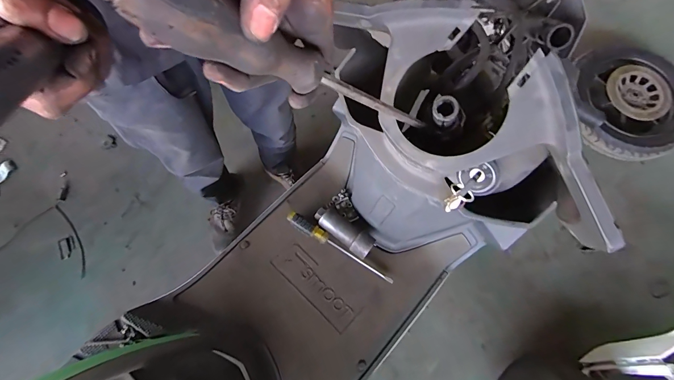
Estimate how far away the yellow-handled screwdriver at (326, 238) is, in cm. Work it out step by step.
Edge pixels: (287, 214), (393, 282)
Physical size across the view ~ 28.5 cm
Size in pixels = sqrt((393 - 287)**2 + (282 - 214)**2) = 126 px
Focal length ~ 330 px
Distance = focal length * physical size / size in pixels = 330 * 28.5 / 126 = 74.6 cm
